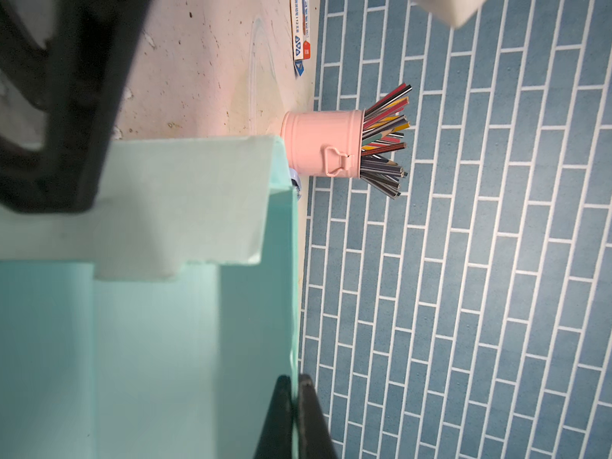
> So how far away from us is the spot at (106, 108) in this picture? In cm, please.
Roughly 4.5 cm.
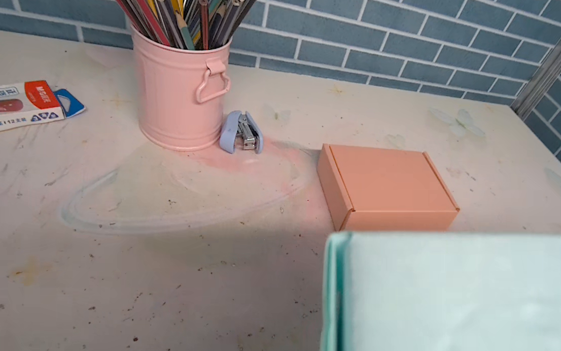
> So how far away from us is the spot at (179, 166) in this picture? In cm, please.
Roughly 40.3 cm.
